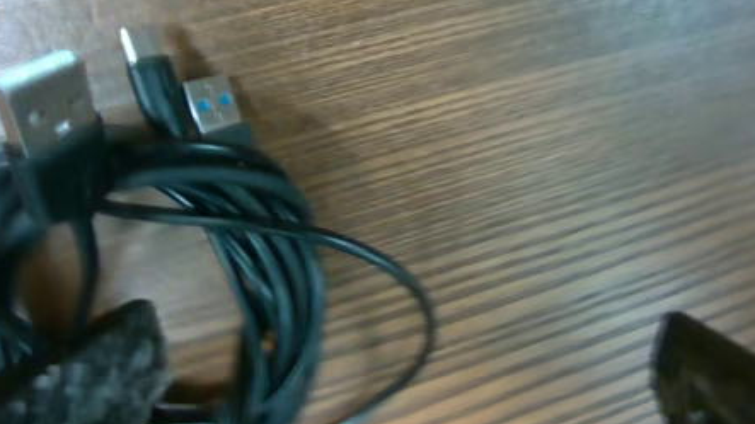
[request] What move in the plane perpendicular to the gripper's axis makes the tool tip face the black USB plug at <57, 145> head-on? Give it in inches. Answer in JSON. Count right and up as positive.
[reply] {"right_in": -2.7, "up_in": 1.0}
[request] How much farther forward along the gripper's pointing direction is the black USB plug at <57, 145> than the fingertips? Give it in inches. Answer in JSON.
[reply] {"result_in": 0.9}
